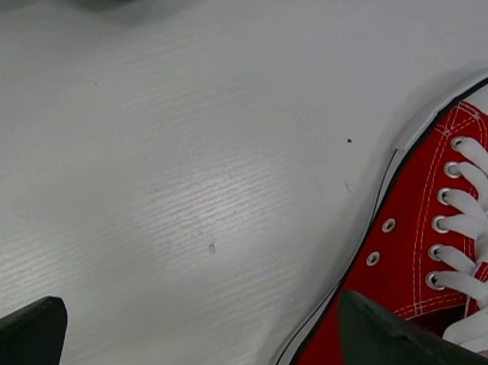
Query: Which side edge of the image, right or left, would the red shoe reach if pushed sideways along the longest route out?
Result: Left
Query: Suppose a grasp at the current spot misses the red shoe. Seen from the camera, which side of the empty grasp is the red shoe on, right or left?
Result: Right
